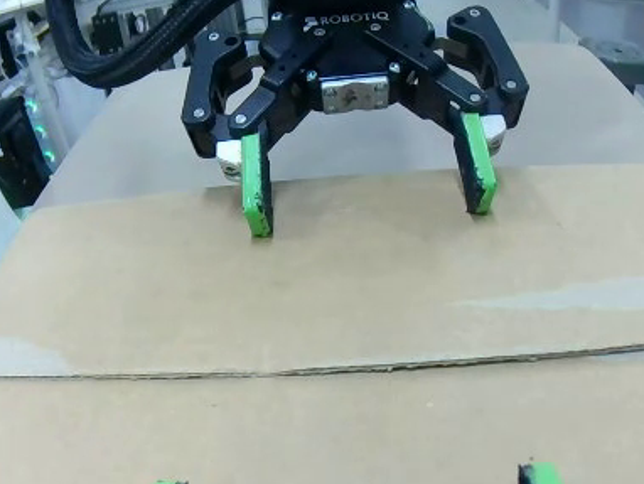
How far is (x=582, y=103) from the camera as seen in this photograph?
55.7 centimetres

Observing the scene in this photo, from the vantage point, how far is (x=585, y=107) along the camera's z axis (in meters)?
0.55

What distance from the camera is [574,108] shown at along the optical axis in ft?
1.81

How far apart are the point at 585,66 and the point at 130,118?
514mm

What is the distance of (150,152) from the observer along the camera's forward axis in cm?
57.5

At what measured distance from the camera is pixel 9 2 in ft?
6.16

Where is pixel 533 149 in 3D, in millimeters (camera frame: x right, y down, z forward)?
(176, -80, 490)

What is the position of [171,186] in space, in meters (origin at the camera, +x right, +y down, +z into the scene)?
(-0.128, -0.049, 0.509)

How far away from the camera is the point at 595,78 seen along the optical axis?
0.61 m

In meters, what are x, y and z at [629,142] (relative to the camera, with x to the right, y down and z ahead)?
(0.271, -0.094, 0.493)

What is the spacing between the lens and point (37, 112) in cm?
213.4

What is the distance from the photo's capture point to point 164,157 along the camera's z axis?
22.01 inches

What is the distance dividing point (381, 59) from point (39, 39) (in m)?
2.15

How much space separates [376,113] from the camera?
577 millimetres
